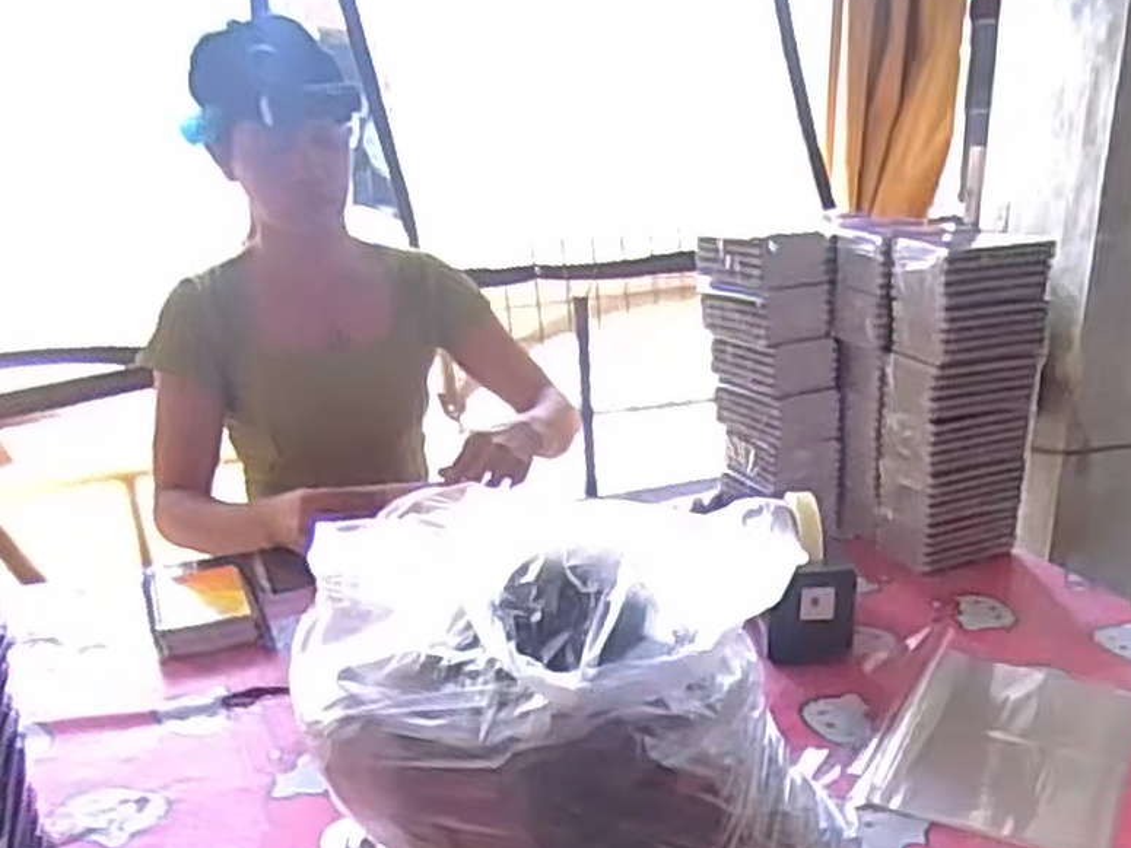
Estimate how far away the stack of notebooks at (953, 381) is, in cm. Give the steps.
Opposite edges: (970, 229), (948, 570)
True span ≈ 36.4 cm
Apparent span = √((970 - 948)² + (570 - 229)²) = 342 px
Focal length ≈ 1080 px
Depth = focal length · true span / apparent span = 1080 · 36.4 / 342 = 114.9 cm
